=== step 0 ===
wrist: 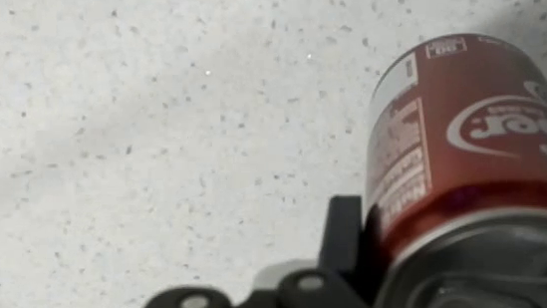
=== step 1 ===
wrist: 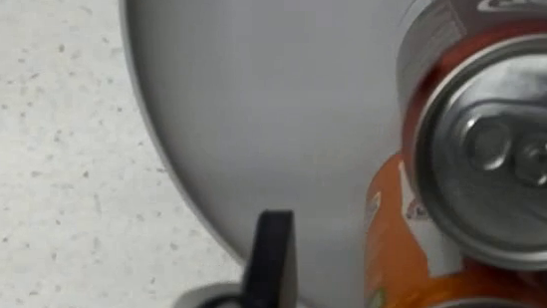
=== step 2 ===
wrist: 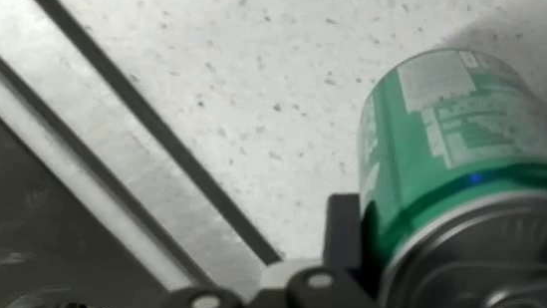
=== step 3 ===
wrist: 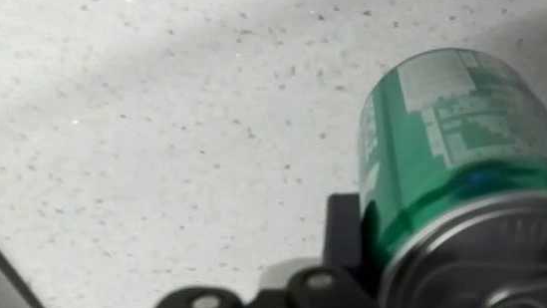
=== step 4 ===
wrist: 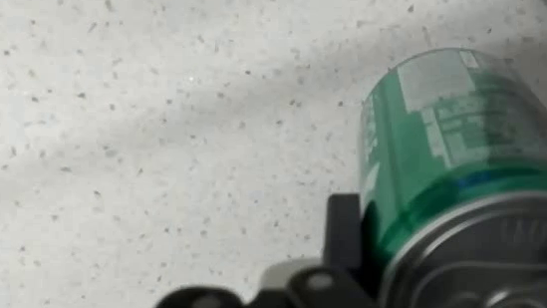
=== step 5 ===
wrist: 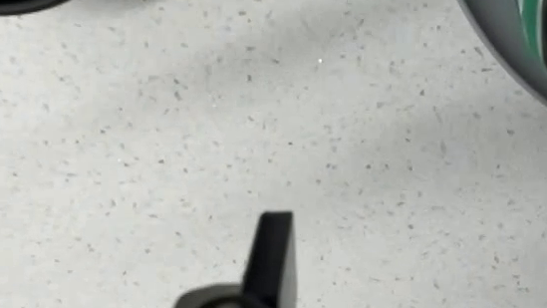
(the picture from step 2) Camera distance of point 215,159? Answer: Approximately 10.8 inches
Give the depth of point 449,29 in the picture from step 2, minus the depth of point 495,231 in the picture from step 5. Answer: -3.7 inches
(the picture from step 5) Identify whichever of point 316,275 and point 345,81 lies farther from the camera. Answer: Point 316,275
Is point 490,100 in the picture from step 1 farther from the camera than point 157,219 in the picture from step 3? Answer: No
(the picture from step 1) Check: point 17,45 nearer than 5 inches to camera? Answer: No
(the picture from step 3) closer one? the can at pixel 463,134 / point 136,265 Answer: The can at pixel 463,134
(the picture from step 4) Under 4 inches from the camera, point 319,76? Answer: No
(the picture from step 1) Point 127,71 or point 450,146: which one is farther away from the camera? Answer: Point 127,71
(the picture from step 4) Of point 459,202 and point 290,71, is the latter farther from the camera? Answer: Yes
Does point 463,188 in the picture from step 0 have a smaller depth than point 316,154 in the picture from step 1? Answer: Yes
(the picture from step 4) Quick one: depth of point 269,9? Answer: Approximately 10.4 inches
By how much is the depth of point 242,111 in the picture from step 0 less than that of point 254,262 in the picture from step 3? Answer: 2.1 inches
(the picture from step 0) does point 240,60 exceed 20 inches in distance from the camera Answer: No
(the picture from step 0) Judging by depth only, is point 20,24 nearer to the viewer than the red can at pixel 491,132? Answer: No
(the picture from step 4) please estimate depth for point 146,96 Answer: Approximately 11.1 inches
